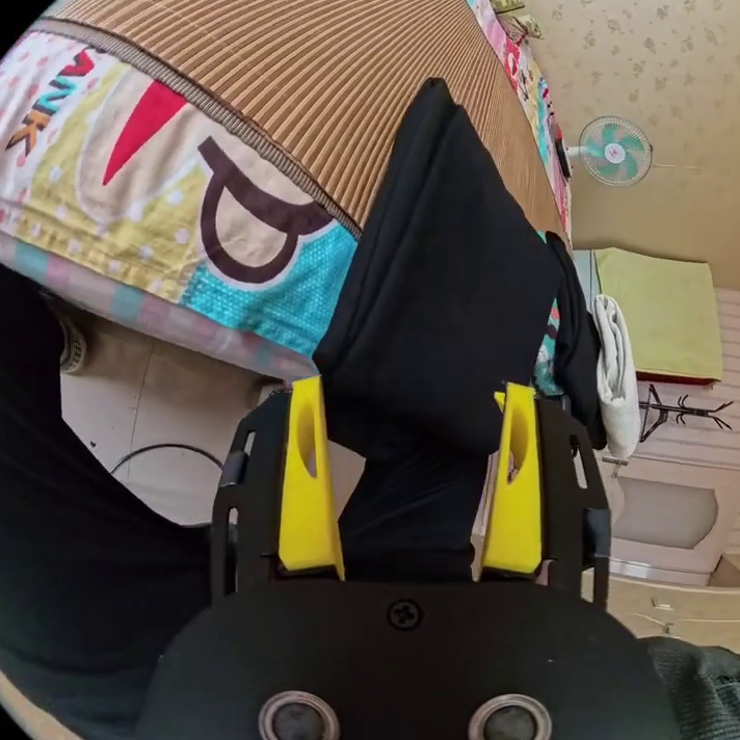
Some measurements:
For my depth test, please say which of pixel (x=592, y=422) and pixel (x=238, y=305) is the farther object.
A) pixel (x=592, y=422)
B) pixel (x=238, y=305)
Answer:
A) pixel (x=592, y=422)
Pixel (x=659, y=328) is how far from the camera?
A) 277.4 cm
B) 85.9 cm
C) 498.5 cm
D) 154.3 cm
Answer:
D) 154.3 cm
Is distance camera to pixel (x=667, y=342) smaller than 100 cm?
A) Yes
B) No
Answer:
B) No
need distance pixel (x=238, y=305) to pixel (x=659, y=328)
A) 188.4 cm
B) 270.1 cm
Answer:
B) 270.1 cm
Would pixel (x=511, y=174) be more than 20 cm from the camera in this shot?
A) No
B) Yes
Answer:
B) Yes
What distance is pixel (x=668, y=402) from the camera at?
A) 341.1 cm
B) 155.3 cm
Answer:
B) 155.3 cm
For this image, determine the depth of pixel (x=567, y=319).
A) 243.9 cm
B) 54.4 cm
C) 115.2 cm
Answer:
B) 54.4 cm
